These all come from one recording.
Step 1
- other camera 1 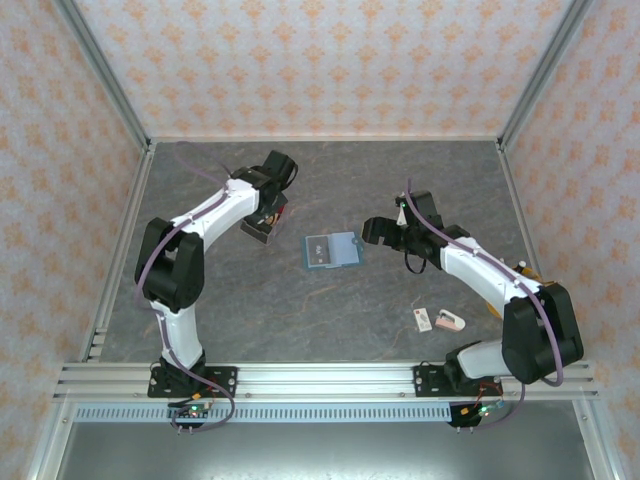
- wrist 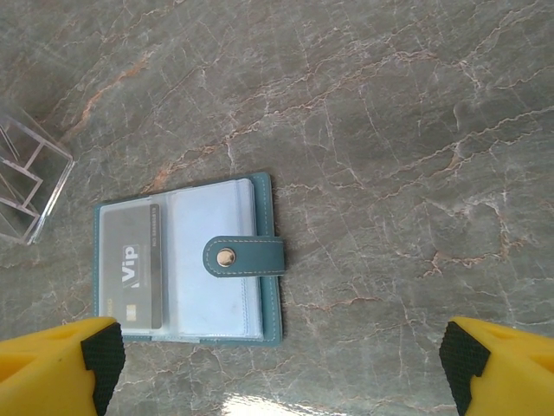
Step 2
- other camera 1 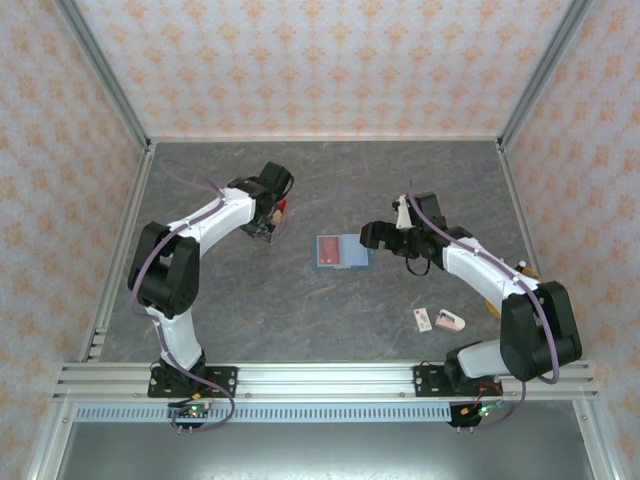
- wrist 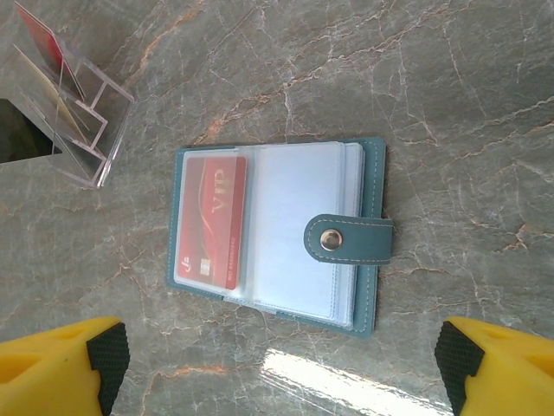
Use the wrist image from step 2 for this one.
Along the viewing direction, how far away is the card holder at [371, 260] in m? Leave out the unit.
0.157
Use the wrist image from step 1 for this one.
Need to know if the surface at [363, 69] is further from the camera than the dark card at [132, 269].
No.
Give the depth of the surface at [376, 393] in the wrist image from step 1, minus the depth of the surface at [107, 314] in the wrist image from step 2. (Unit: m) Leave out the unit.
-0.130
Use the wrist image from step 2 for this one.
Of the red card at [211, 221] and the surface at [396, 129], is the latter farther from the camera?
No.
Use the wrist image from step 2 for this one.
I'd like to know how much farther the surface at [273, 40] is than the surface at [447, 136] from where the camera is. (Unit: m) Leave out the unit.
0.059
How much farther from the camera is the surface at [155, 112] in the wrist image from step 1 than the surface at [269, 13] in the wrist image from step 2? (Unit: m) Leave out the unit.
0.041
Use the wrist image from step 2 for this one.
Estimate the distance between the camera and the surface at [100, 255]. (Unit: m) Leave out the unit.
0.314
